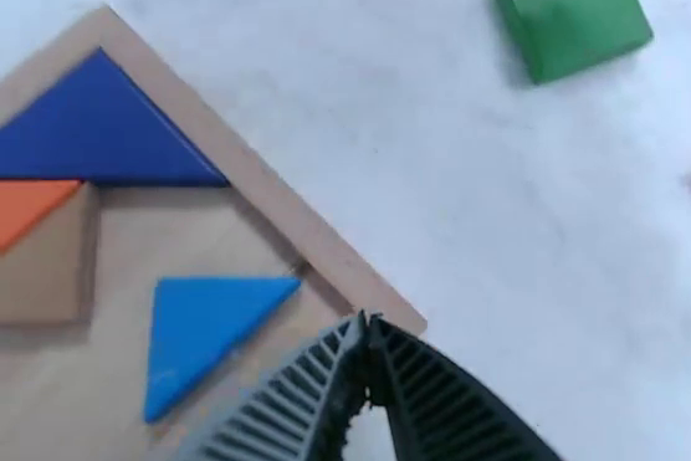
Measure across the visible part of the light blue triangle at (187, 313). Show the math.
True size ≈ 2.4 cm
Endpoints: (158, 281), (225, 354)
Size in pixels = √((225 − 158)² + (354 − 281)²) = 99 px
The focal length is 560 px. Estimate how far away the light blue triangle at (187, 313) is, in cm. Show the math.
Depth = focal length × true size / size in pixels = 560 × 2.4 / 99 = 13.6 cm
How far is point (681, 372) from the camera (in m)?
0.152
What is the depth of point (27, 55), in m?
0.152
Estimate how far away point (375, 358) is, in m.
0.113
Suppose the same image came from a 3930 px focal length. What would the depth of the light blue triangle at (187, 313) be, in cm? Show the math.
Depth = focal length × true size / size in pixels = 3930 × 2.4 / 99 = 95.3 cm
